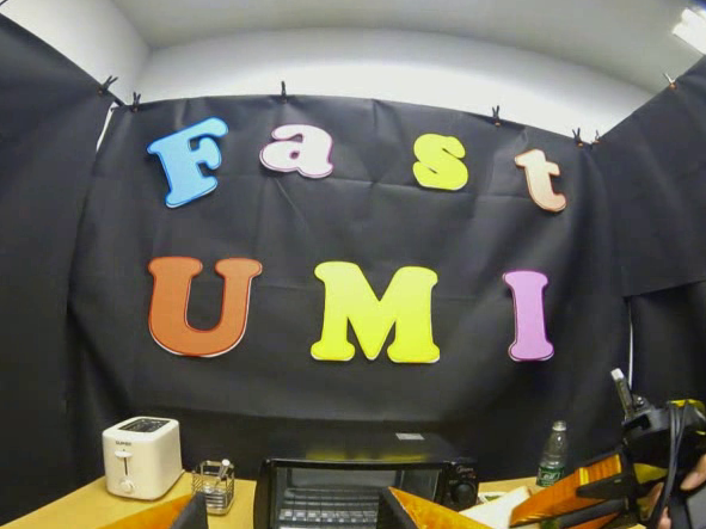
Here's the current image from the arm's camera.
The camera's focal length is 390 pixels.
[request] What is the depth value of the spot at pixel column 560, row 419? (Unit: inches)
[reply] 35.3 in from the camera.
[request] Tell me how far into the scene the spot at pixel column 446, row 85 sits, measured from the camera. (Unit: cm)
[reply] 148.6 cm or so.
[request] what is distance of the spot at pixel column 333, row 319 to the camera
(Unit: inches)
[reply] I'd say 37.1 in.
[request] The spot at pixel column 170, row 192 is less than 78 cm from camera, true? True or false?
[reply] False
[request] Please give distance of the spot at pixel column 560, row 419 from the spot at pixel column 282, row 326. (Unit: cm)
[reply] They're about 84.5 cm apart.
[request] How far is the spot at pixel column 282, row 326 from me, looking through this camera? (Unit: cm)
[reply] The spot at pixel column 282, row 326 sits about 91.9 cm away.
